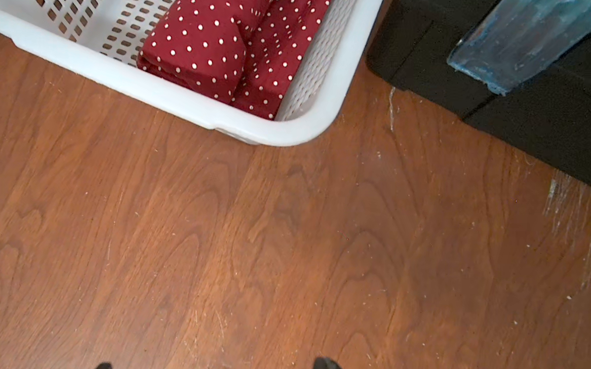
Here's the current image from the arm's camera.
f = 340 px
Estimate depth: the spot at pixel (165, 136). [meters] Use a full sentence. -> The spot at pixel (165, 136) has a depth from the camera of 0.289 m.
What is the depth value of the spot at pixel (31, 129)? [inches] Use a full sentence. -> The estimated depth of the spot at pixel (31, 129) from the camera is 10.5 in.
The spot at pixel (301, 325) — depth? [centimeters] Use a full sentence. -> The spot at pixel (301, 325) appears at a camera distance of 27.1 cm.
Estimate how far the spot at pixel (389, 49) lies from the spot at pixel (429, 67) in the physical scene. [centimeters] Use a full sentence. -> The spot at pixel (429, 67) and the spot at pixel (389, 49) sit about 3.4 cm from each other.
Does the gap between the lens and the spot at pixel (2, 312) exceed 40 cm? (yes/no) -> No.
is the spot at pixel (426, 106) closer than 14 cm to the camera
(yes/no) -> No.
